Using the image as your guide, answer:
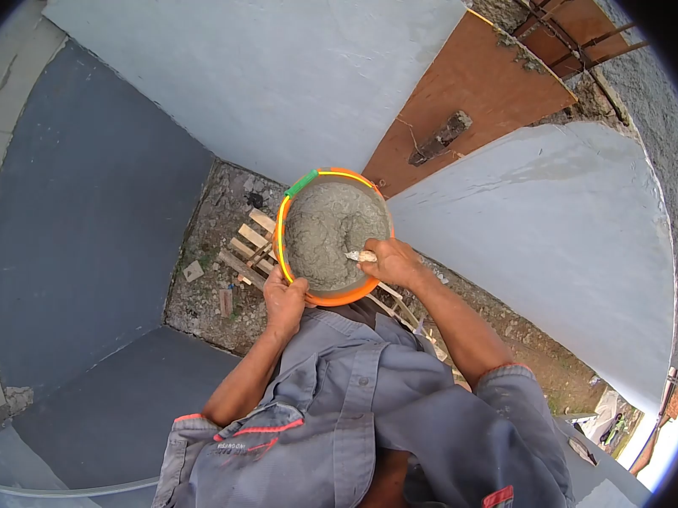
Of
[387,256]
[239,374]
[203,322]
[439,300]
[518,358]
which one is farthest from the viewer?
[518,358]

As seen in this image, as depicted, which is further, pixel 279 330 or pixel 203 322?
pixel 203 322

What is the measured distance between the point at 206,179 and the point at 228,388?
2.44m

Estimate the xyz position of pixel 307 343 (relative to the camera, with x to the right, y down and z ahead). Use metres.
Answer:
(-0.055, 0.158, 0.443)

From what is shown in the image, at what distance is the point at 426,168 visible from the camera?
0.76m

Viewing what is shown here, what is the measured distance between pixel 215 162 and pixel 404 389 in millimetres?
2658

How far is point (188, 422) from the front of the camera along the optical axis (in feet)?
0.88

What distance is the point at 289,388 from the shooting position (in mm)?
260

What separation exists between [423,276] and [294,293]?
9.04 inches

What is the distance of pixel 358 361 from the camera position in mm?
311

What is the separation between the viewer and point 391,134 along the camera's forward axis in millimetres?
675

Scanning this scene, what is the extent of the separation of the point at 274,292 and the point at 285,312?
4.1cm

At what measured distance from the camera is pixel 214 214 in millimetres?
2389

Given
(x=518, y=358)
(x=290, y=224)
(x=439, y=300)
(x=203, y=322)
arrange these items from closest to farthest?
(x=439, y=300) < (x=290, y=224) < (x=203, y=322) < (x=518, y=358)

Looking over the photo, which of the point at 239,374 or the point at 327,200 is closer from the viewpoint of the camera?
the point at 239,374

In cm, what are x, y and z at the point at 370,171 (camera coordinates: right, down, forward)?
(13.5, -34.5, 105.8)

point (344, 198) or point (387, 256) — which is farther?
point (344, 198)

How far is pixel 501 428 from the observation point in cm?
17.7

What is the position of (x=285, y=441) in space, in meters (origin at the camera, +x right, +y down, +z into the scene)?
(-0.041, 0.153, 0.171)

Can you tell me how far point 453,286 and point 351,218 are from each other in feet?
8.49

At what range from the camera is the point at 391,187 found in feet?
3.75

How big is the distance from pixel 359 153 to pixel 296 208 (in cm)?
50.7

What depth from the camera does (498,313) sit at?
282.3 cm
